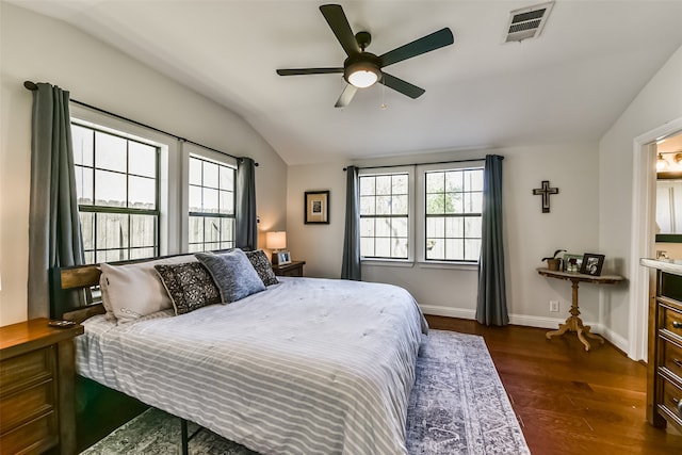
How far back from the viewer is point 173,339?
1.63 meters

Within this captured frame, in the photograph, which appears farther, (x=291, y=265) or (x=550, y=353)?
(x=291, y=265)

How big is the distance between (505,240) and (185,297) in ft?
12.4

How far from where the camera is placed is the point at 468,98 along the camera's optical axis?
311 cm

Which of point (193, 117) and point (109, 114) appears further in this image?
point (193, 117)

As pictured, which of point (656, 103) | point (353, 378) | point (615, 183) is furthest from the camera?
point (615, 183)

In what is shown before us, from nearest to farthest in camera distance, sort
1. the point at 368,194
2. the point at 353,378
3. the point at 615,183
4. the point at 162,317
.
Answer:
the point at 353,378 < the point at 162,317 < the point at 615,183 < the point at 368,194

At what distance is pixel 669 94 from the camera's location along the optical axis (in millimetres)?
2400

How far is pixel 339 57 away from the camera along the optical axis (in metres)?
2.51

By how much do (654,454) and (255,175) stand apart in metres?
4.31

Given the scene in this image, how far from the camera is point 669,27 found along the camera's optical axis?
85.0 inches

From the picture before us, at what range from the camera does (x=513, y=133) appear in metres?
3.53

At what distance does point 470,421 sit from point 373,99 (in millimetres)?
3171

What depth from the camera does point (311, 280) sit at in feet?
10.5

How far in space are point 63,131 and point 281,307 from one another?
196 centimetres

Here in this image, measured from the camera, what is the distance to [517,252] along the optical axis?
375 centimetres

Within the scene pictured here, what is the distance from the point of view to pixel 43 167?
1.84 meters

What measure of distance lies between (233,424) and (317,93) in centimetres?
306

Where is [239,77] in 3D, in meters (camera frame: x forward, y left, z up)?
(2.80, 1.02, 1.50)

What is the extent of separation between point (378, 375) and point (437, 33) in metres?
1.89

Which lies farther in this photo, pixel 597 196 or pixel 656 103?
pixel 597 196

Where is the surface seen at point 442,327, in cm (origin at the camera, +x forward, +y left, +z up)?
(362, -131, -129)

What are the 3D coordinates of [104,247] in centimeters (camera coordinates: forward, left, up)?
(237, 200, -17)
